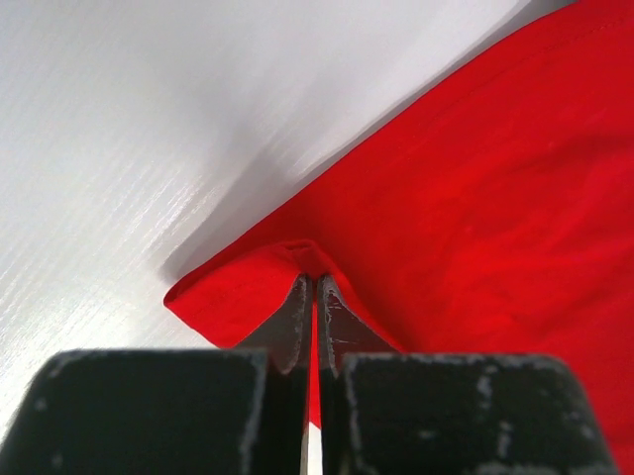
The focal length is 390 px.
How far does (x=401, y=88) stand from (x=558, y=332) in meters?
0.20

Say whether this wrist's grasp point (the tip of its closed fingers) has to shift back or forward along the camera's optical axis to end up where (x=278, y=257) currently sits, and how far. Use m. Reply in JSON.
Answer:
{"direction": "forward", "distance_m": 0.037}

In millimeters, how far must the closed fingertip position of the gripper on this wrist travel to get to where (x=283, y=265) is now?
42

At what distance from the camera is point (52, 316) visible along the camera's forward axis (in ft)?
0.63

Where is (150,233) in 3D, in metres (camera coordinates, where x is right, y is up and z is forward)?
(-0.081, 0.002, 0.185)

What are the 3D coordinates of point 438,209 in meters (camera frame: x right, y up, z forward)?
(0.064, 0.015, 0.202)

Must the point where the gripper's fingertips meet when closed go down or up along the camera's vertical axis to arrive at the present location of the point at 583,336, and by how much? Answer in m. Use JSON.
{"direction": "down", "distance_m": 0.051}

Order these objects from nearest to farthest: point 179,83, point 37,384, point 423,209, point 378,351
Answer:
point 37,384 → point 378,351 → point 179,83 → point 423,209

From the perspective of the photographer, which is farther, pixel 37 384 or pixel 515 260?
pixel 515 260

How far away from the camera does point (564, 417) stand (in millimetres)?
29

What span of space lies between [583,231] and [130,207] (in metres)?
0.25

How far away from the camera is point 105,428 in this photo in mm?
29

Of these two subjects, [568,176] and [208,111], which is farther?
[568,176]

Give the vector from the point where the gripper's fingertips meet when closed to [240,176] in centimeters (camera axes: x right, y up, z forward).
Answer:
(-3.5, 4.6, 3.2)

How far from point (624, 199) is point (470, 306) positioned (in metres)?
0.11

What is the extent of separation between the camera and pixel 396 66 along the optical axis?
0.566ft

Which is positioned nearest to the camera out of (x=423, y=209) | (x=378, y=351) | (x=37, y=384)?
(x=37, y=384)

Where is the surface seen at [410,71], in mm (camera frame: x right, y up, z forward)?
(43, 76, 175)

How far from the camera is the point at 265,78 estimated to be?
0.17m

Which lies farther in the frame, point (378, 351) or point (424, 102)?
point (424, 102)

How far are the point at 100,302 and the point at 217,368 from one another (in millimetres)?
193

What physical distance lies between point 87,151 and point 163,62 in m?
0.05

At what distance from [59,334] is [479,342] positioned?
24.5cm

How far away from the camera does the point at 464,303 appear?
0.23 metres

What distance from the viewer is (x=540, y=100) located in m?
0.18

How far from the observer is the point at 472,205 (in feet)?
0.67

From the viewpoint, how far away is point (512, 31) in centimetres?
17.4
